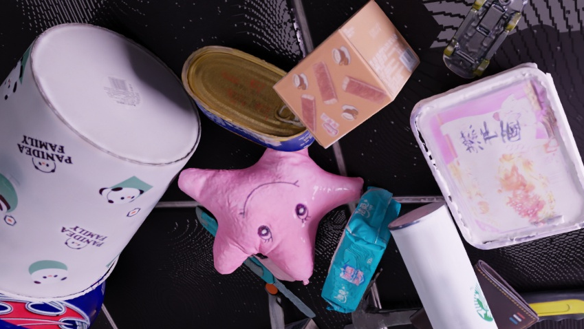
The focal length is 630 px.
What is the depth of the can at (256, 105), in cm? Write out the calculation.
Opposite edges: (181, 77), (314, 139)
Real span ≈ 15.4 cm
Apparent span = √((314 − 181)² + (139 − 77)²) = 147 px
Depth = focal length × real span ÷ apparent span = 630 × 15.4 ÷ 147 = 66.0 cm
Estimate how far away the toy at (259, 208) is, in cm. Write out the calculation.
Opposite edges: (178, 186), (362, 186)
Real span ≈ 20.8 cm
Apparent span = 362 − 178 = 184 px
Depth = focal length × real span ÷ apparent span = 630 × 20.8 ÷ 184 = 71.2 cm
